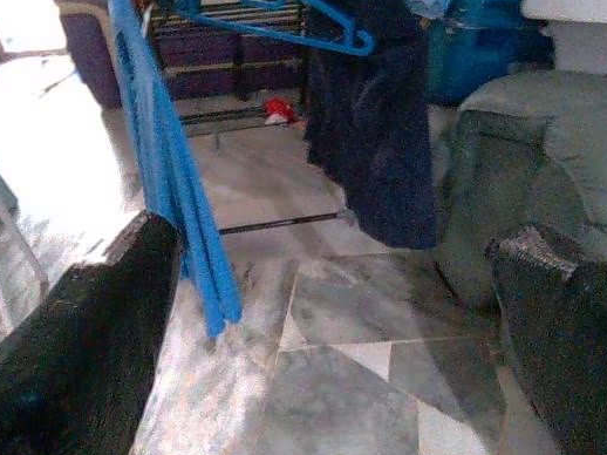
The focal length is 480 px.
[request] Does the gap between the lens and pixel column 464, row 60 exceed 200 cm?
(A) Yes (B) No
[reply] (B)
[request] Does the gap between the lens and pixel column 448, row 127 exceed 40 cm?
(A) No (B) Yes
[reply] (B)
[request] Does the gap between the lens and pixel column 455, row 111 exceed 40 cm?
(A) Yes (B) No
[reply] (A)
[request] Does the gap between the lens and pixel column 524, row 192 exceed 200 cm?
(A) No (B) Yes
[reply] (A)
[request] Does the gap between the lens and pixel column 424, row 130 exceed 130 cm?
(A) Yes (B) No
[reply] (B)
[request] Does the gap between the lens and pixel column 498, row 45 exceed 50 cm?
(A) No (B) Yes
[reply] (B)
[request] What is the distance between pixel column 498, row 45 and pixel column 464, row 60, measured point to point?
(A) 6.9 cm (B) 14.8 cm (C) 31.8 cm
[reply] (A)
